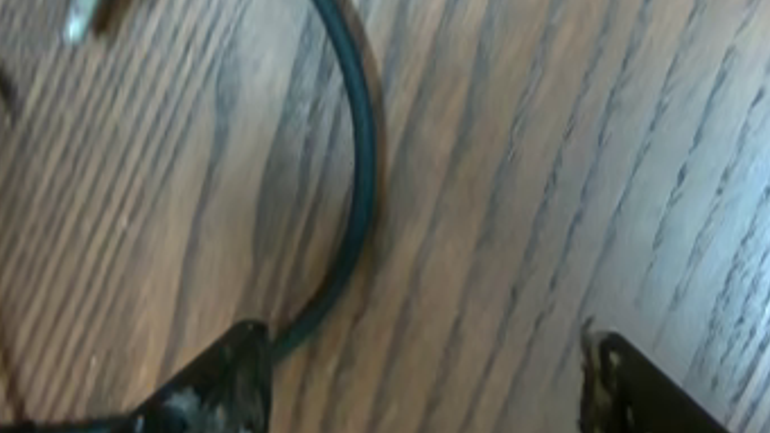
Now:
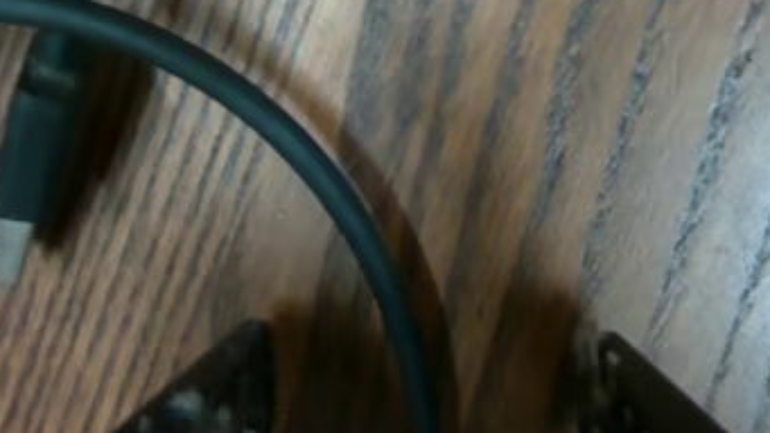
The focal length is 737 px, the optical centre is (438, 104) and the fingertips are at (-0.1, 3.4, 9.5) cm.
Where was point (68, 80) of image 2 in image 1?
out of view
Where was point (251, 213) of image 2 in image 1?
[247, 10]
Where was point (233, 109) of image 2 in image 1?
out of view
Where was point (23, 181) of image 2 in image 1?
out of view
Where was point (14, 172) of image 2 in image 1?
out of view
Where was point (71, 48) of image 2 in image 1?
out of view
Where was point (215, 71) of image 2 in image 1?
out of view
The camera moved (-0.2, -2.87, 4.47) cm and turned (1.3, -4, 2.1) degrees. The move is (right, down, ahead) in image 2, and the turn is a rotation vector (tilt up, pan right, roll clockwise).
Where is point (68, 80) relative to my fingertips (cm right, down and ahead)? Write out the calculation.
In image 1: out of view, so can't triangulate
Depth by eye: about 8.8 cm
Right of the camera = (x - centre x) * depth / focal length = (68 - 438) * 8.8 / 737 = -4.4 cm
Down from the camera = (y - centre y) * depth / focal length = (80 - 104) * 8.8 / 737 = -0.3 cm
From the fingertips = (right, down, depth) - fingertips = (-4.4, -0.3, 8.8) - (-0.1, 3.4, 9.5) = (-4.3, -3.7, -0.7) cm
Between the fingers? no
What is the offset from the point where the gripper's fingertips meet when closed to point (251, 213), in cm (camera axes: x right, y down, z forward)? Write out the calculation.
In image 1: (247, 10)
Lens distortion: small
Corrected for the turn = (247, 10) rotated by (-1.3, 4, -2.1) degrees = (298, 34)
Parallax in y = 34 - 213 = -179 px
Pixels from centre = 34 - 104 = -70 px
Depth = (focal length * move down - pixels from centre * move ahead) / parallax = (737 * (-2.87) - (-70) * 4.47) / (-179) = (-2115.19 - (-312.9)) / (-179) = -1802.29 / (-179) = 10.1 cm
Right of the camera = (x - centre x) * depth / focal length = (251 - 438) * 10.1 / 737 = -2.6 cm
Down from the camera = (y - centre y) * depth / focal length = (213 - 104) * 10.1 / 737 = 1.5 cm
From the fingertips = (right, down, depth) - fingertips = (-2.6, 1.5, 10.1) - (-0.1, 3.4, 9.5) = (-2.5, -1.9, 0.6) cm
Between the fingers? maybe
